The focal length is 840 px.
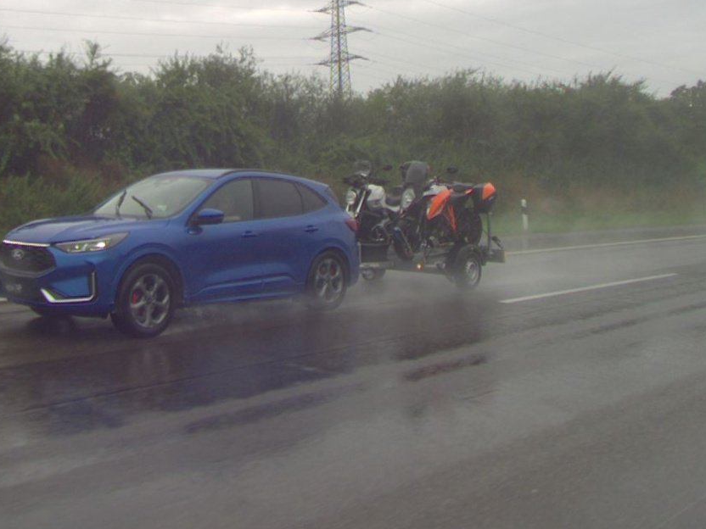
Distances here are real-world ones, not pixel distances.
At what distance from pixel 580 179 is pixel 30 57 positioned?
28.1m

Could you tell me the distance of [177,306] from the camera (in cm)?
815

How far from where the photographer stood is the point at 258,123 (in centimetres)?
2785

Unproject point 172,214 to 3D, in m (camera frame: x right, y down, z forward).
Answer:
(-1.83, -0.47, 8.45)

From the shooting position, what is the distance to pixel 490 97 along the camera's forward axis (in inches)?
1490

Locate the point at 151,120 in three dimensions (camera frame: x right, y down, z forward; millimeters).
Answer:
(-5483, -3779, 22447)

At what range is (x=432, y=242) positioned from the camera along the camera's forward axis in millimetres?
12060

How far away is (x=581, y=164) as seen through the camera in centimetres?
4295

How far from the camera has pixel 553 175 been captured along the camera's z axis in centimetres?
3981

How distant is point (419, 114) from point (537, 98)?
8.48 metres

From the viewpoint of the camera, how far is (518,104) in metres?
40.8

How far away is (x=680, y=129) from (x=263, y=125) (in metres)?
28.5

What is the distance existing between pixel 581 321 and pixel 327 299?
8.48 ft

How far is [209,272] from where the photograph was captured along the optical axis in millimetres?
8565

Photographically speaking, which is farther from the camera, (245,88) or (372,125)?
(372,125)

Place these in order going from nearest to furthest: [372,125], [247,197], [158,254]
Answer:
[158,254], [247,197], [372,125]

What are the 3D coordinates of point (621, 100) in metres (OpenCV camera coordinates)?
(12.83, -7.87, 44.59)

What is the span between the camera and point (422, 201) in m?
12.1

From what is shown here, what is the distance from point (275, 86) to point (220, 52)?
502 cm

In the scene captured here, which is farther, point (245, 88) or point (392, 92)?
point (392, 92)

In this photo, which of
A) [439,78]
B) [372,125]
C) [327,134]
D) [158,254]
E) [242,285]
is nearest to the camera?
[158,254]

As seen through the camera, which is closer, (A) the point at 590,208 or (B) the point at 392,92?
(B) the point at 392,92

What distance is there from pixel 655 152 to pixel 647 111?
5.10m
